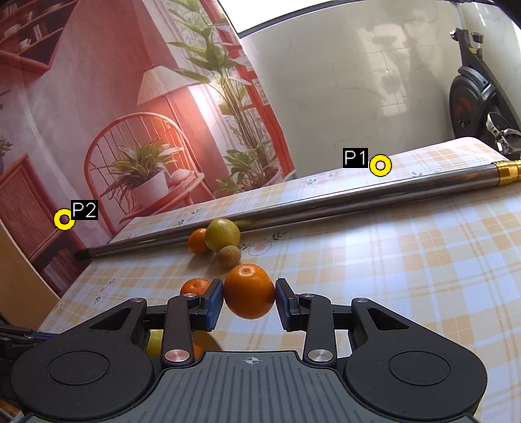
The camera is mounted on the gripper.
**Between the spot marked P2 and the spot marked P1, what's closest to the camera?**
The spot marked P1 is nearer.

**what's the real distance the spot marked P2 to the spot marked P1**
Roughly 87.3 centimeters.

